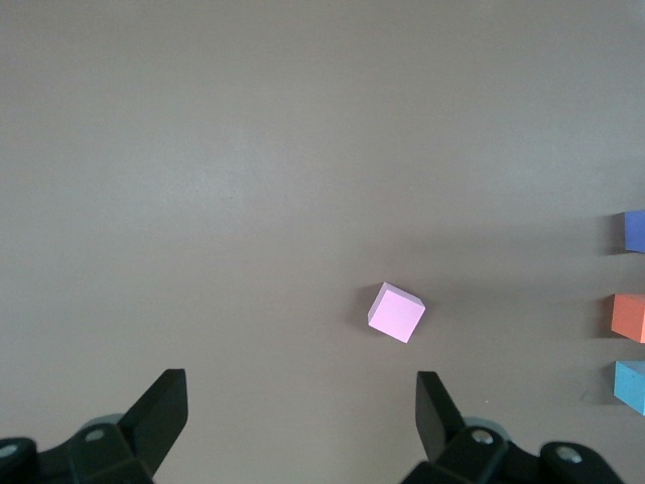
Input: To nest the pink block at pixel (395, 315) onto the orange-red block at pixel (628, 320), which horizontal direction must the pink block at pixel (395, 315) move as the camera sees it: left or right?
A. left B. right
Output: B
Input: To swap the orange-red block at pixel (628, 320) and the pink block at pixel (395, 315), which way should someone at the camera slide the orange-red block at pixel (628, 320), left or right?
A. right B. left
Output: B
